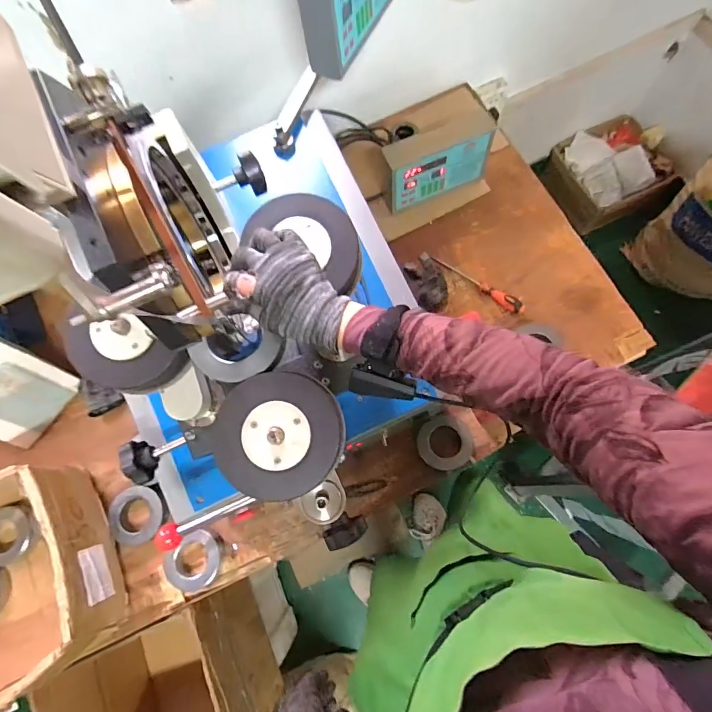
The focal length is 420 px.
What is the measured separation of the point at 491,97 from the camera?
3.560 ft

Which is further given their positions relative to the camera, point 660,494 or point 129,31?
point 129,31

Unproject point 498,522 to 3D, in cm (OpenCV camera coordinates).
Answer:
(21.1, 24.8, 61.8)

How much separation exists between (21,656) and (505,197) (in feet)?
4.43

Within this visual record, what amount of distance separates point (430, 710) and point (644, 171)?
68.21 inches

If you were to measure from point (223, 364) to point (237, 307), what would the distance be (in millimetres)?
66

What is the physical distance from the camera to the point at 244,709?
79.0cm

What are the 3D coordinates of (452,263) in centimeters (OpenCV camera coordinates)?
(22.0, -20.9, 94.5)

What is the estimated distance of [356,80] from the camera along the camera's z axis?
0.89m

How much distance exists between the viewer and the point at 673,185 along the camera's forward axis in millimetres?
1500

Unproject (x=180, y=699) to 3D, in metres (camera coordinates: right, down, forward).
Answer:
(-0.477, 0.937, 1.135)

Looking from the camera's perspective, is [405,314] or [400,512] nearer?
[405,314]

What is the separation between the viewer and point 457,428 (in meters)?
0.79

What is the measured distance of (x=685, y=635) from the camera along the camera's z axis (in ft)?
0.76

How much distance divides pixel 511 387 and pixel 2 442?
1001 mm

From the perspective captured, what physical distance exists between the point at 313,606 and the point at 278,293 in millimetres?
1207

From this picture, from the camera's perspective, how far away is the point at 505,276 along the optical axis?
90.0 centimetres

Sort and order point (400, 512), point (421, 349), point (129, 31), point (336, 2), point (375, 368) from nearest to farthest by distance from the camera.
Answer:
point (421, 349) < point (375, 368) < point (336, 2) < point (129, 31) < point (400, 512)

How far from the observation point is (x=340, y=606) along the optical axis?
50.46 inches

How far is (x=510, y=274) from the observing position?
0.90 m

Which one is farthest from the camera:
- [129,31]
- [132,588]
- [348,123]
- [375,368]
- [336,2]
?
[348,123]

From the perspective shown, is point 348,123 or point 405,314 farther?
point 348,123

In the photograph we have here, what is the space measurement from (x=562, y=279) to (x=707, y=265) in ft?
2.42
